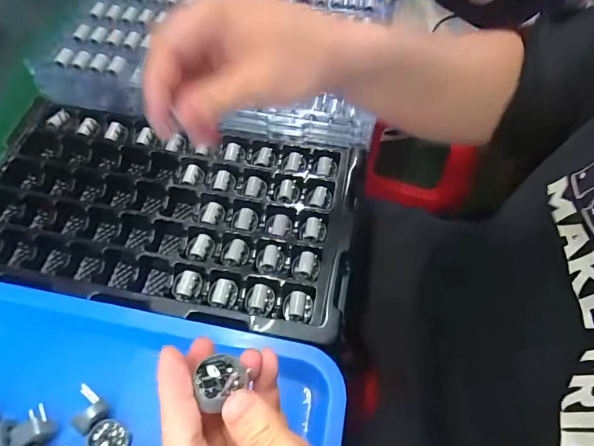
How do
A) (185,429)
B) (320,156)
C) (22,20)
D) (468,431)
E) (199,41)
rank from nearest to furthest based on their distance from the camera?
(185,429)
(199,41)
(468,431)
(320,156)
(22,20)

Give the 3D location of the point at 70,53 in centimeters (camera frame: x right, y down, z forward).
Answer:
(-24.5, -18.3, 43.7)

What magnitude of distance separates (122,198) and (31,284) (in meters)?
0.12

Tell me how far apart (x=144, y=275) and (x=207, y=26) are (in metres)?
0.22

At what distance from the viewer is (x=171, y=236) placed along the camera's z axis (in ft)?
1.29

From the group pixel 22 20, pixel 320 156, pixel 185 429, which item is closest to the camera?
pixel 185 429

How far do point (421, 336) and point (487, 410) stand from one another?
106 millimetres

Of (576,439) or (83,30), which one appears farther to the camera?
(83,30)

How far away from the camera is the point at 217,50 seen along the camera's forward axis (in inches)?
9.22

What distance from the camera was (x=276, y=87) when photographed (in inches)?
10.00

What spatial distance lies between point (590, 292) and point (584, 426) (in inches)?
3.72

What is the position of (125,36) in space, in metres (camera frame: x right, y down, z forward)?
(-0.195, -0.212, 0.459)

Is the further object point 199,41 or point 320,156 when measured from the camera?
point 320,156

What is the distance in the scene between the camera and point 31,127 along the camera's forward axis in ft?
1.39

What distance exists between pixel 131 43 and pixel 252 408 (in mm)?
423

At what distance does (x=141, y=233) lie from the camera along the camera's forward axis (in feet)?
1.31

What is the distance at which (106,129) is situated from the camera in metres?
0.43

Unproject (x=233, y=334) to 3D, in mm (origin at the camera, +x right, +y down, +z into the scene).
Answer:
(-51, 89, 319)

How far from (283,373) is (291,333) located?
0.126 ft

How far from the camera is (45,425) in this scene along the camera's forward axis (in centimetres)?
29.1

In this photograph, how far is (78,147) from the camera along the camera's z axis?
1.406 feet

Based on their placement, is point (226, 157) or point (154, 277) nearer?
point (154, 277)

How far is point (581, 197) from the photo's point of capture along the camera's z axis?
29.9 cm
